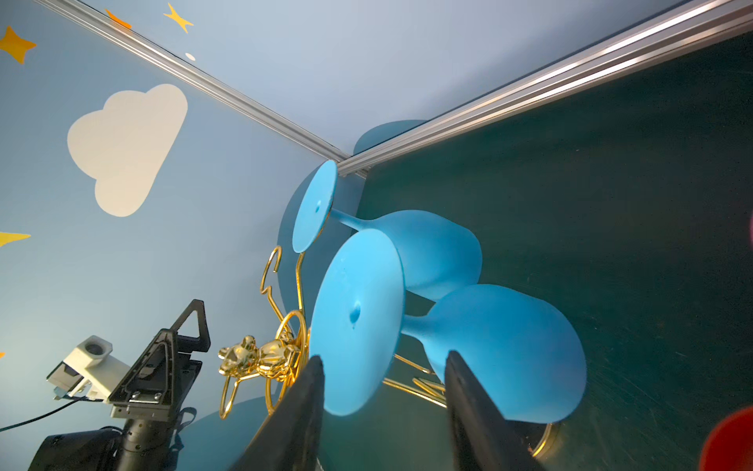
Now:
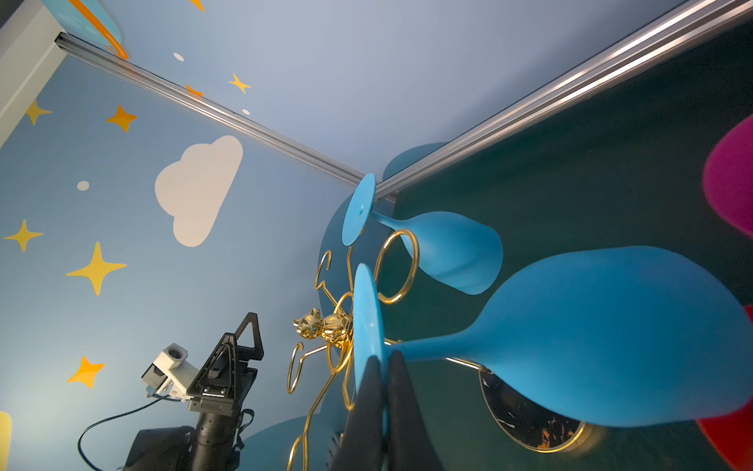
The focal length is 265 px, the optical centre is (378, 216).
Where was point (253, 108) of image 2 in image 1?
[198, 53]
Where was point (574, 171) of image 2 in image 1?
[558, 170]
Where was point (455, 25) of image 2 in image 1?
out of view
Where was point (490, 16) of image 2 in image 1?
out of view
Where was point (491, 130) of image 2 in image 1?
[476, 113]
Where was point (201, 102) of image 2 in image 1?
[129, 37]
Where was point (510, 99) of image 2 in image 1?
[499, 80]
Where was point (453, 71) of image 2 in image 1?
[441, 38]
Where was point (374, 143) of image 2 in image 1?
[345, 112]
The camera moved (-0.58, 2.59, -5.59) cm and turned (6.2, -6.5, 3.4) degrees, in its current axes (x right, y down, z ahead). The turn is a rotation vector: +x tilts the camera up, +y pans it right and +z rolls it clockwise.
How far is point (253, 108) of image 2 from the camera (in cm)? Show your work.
In image 1: (198, 53)
Lens distortion: small, but non-square pixels can throw off triangulation
Depth ≈ 71.2 cm
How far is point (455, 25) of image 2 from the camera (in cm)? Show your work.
In image 1: out of view, so can't triangulate
Depth ≈ 38.4 cm
